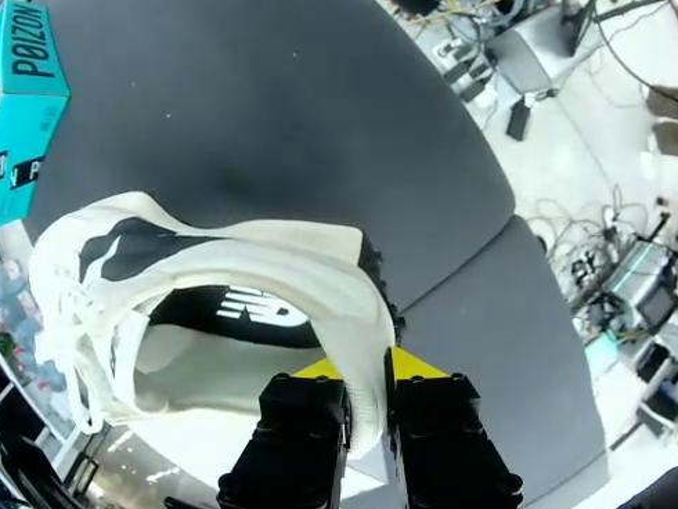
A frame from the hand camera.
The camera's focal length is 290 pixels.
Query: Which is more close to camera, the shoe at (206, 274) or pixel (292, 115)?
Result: The shoe at (206, 274)
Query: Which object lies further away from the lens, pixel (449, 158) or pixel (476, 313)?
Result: Pixel (476, 313)
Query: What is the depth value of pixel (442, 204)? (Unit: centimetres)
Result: 31.1 centimetres
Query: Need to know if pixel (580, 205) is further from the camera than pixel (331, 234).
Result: Yes
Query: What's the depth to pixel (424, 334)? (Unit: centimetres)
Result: 36.4 centimetres
